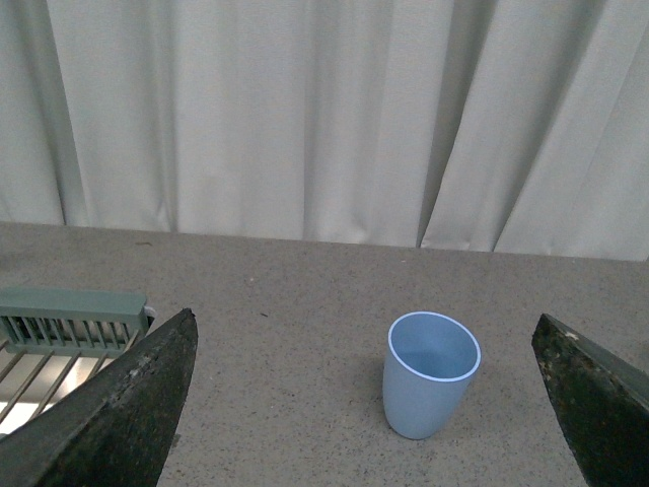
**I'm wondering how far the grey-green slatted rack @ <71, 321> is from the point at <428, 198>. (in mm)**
approximately 517 mm

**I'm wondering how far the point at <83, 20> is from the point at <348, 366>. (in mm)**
approximately 531 mm

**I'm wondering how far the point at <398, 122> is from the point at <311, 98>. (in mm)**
approximately 124 mm

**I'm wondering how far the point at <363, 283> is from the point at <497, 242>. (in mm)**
approximately 253 mm

